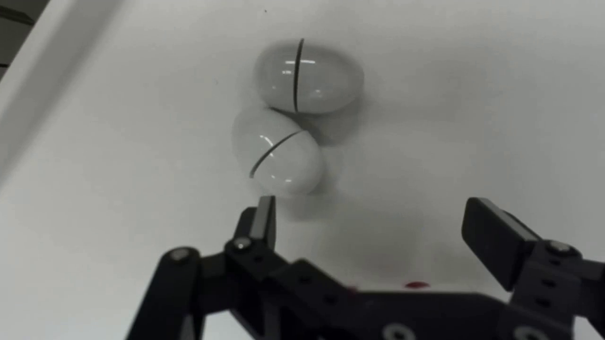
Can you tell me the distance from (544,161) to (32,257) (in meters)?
0.347

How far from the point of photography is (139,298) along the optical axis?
0.249m

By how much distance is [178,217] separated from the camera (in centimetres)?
23.4

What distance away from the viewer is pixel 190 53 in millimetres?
216

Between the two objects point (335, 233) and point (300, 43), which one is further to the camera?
point (335, 233)

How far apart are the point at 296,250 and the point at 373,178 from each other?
2.68 inches

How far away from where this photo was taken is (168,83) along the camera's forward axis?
0.725 ft

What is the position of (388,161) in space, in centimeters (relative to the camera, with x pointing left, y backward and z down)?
(-5.0, -20.5, -0.6)

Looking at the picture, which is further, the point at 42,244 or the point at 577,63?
the point at 42,244

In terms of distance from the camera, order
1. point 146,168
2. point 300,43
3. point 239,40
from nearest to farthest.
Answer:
point 300,43 < point 239,40 < point 146,168

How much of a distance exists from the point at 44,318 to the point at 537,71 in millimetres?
370

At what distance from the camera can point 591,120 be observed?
18.4cm

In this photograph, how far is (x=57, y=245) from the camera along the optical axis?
25.2 cm

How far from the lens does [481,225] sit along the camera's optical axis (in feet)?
0.482

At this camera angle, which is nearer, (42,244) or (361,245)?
(361,245)

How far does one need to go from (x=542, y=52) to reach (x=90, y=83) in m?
0.272

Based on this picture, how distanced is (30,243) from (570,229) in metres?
0.356

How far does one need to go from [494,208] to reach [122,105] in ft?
0.736

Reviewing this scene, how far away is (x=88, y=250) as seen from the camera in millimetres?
249

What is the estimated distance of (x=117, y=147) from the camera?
0.234 m

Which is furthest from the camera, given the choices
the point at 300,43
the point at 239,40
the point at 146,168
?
the point at 146,168

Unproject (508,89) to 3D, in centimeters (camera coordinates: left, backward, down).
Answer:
(-11.1, -18.9, -4.5)

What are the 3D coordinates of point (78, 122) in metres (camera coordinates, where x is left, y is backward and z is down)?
(0.154, -0.236, -0.033)
